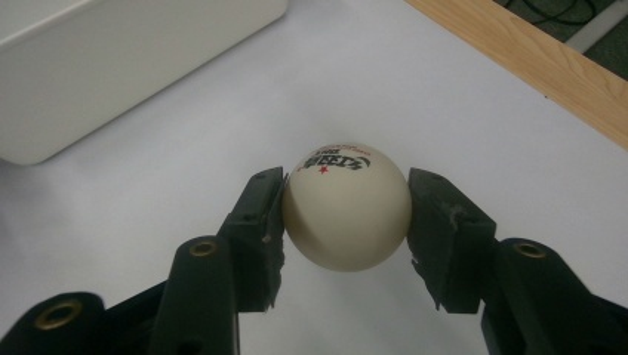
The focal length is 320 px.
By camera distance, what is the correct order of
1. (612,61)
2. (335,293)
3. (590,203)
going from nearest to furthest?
(335,293) → (590,203) → (612,61)

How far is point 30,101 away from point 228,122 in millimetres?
126

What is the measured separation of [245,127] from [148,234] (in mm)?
107

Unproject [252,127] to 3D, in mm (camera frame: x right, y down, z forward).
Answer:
(-50, -40, 263)

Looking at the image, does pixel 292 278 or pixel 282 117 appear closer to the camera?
pixel 292 278

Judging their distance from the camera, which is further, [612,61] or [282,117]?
[612,61]

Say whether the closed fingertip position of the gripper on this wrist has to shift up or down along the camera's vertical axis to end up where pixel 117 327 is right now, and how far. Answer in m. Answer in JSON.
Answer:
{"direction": "down", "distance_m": 0.022}

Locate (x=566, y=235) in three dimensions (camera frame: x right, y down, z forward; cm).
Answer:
(18.1, 4.2, 22.8)

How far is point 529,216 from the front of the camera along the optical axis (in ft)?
0.768

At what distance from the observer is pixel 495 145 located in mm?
258

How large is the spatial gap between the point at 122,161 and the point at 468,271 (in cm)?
25.7

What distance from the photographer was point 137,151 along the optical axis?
253 millimetres

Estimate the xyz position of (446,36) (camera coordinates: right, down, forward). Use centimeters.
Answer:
(12.7, -13.5, 30.5)

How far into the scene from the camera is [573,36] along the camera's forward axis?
3.730ft

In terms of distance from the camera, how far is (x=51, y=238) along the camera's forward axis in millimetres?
224

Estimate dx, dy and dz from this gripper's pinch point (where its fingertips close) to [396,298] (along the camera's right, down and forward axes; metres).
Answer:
(0.046, 0.073, 0.099)

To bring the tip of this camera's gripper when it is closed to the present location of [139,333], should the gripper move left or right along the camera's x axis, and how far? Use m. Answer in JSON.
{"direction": "left", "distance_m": 0.043}

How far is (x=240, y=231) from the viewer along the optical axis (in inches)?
2.88

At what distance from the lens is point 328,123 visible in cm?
26.5

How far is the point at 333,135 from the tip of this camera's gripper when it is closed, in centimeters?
15.4

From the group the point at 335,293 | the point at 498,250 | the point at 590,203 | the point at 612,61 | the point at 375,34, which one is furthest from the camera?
the point at 612,61

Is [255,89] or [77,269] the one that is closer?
[77,269]

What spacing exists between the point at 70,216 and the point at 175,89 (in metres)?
0.128

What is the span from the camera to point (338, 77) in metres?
0.285

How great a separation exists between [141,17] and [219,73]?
0.080 meters

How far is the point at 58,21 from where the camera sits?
18.2 centimetres

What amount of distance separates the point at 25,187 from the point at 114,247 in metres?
0.090
